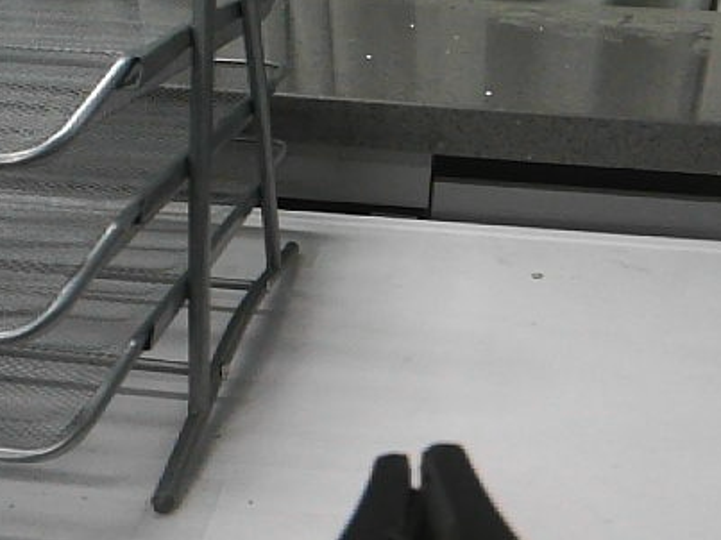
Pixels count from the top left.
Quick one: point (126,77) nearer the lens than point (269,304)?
Yes.
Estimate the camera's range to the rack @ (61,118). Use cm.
34.6 cm.
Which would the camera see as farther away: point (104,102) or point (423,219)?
Point (423,219).
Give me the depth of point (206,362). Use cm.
42.8 cm.
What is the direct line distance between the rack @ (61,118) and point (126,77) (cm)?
3.2 cm.
